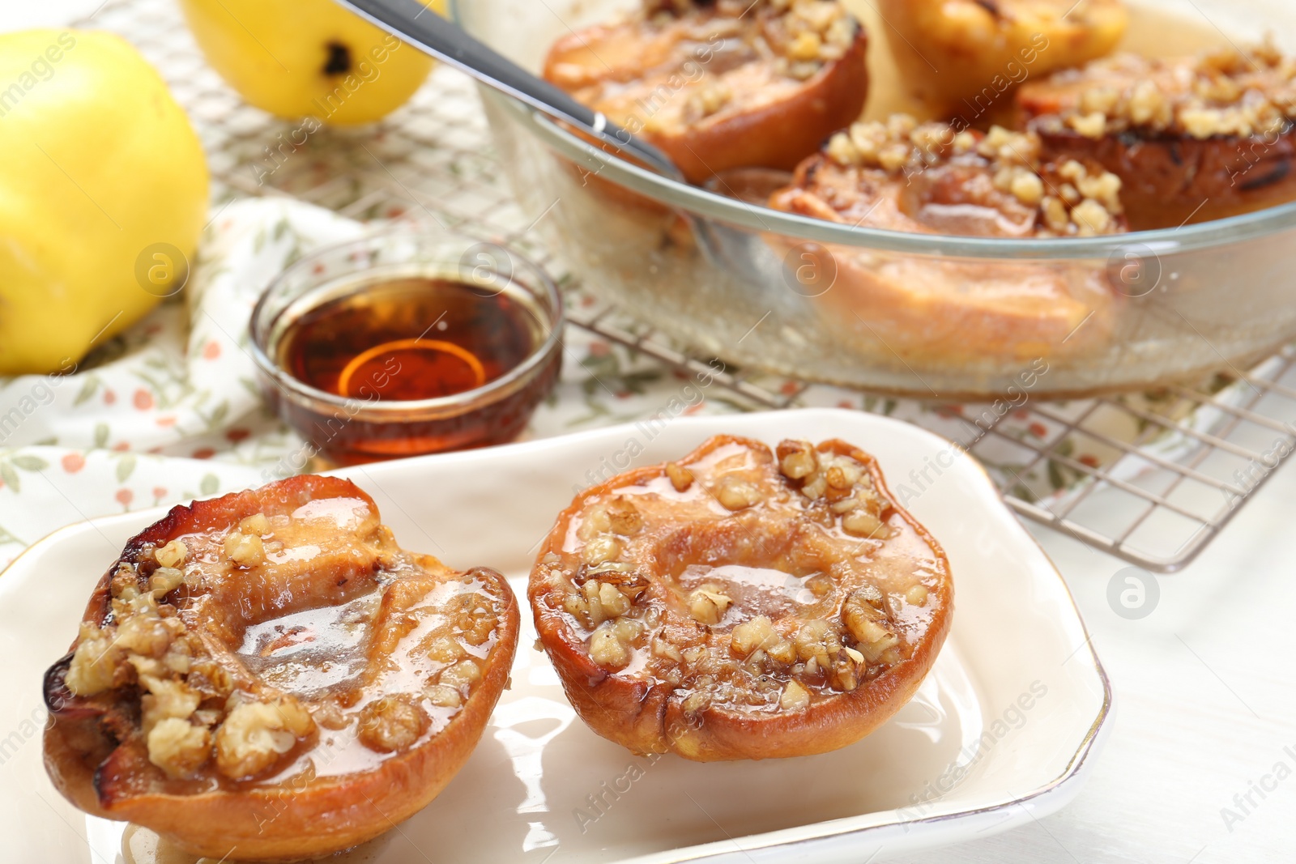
Looking at the glass bowl of honey and the chopped walnut piece at pixel column 259, row 734, the camera sits closer to the chopped walnut piece.
The span of the glass bowl of honey from edge to edge is 77 millimetres.
Based on the photo, the length of the glass dish rim at pixel column 408, row 404 is estimated at 73 millimetres.
In real life, the chopped walnut piece at pixel column 259, row 734 is about 18 millimetres long.
Checking the glass dish rim at pixel column 408, row 404 against the baked quince half at pixel column 743, row 602, the farther from the camera turns out to be the glass dish rim.
The real width of the baked quince half at pixel column 743, row 602 is roughly 80 millimetres.
